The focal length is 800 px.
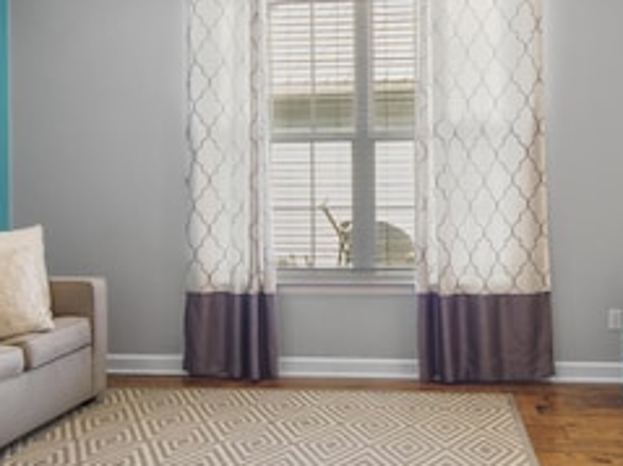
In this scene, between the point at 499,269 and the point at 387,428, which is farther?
the point at 499,269

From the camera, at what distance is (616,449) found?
3.39 metres

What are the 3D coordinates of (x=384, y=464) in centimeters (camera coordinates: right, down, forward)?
(30, 92, 326)

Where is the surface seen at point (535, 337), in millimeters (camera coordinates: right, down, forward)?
(1281, 583, 4514)

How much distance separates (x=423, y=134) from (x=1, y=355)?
2466 millimetres

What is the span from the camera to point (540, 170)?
14.5 ft

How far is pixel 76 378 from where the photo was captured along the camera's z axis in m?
4.06

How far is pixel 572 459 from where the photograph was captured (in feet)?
10.7

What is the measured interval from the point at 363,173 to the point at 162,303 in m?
1.46

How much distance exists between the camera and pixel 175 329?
499cm

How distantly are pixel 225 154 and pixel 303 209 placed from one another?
1.92ft

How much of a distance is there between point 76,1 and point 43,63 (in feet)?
1.45

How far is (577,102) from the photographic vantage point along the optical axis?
176 inches

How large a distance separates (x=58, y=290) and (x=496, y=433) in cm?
230

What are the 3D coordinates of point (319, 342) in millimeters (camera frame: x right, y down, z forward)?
(62, 642, 4854)

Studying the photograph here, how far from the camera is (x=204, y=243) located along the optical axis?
4.79 metres

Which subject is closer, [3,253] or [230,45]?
[3,253]

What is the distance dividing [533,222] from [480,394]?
992 millimetres

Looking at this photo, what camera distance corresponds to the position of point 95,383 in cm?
424

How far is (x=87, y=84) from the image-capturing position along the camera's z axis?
5.00 m

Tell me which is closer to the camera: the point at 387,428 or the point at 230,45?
the point at 387,428
